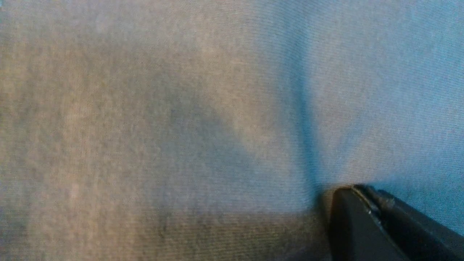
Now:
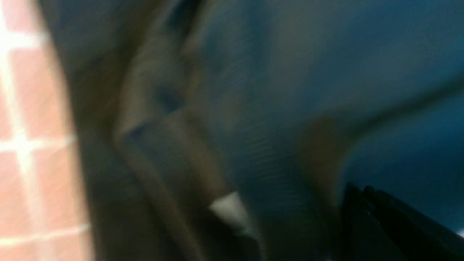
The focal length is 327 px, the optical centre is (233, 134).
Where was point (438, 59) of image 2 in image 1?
out of view
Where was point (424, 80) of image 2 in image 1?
out of view
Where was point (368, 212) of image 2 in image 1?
on the gripper
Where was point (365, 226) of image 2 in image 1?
on the gripper
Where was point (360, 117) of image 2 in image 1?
out of view
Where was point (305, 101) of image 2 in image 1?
out of view
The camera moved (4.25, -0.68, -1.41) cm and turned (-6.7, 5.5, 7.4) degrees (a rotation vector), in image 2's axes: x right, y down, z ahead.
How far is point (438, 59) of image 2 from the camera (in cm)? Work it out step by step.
Match in image 1: out of view, so can't triangulate
Depth by eye ≈ 11.9 cm
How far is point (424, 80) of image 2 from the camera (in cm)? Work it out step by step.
Match in image 1: out of view, so can't triangulate
Depth by eye ≈ 11.9 cm
